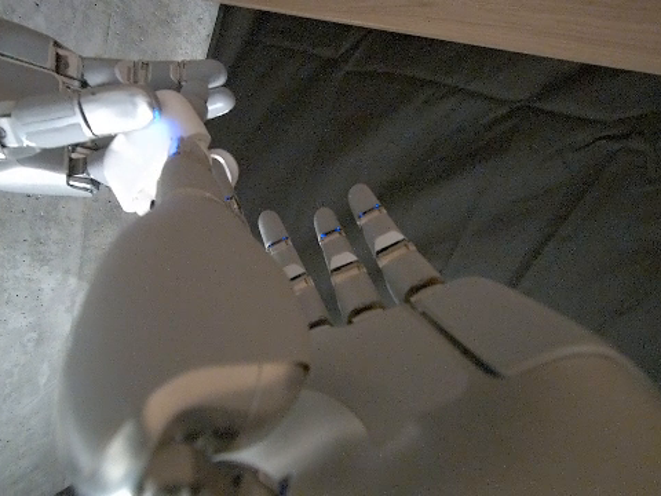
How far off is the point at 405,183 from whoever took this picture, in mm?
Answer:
535
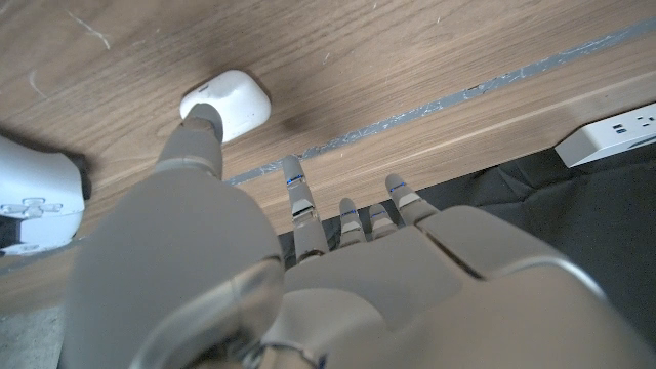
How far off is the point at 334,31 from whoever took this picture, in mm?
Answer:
148
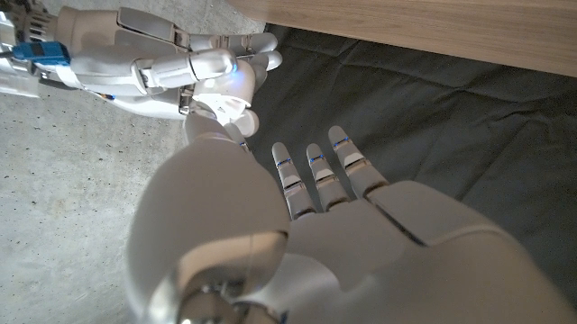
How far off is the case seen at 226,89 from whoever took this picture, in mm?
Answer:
144
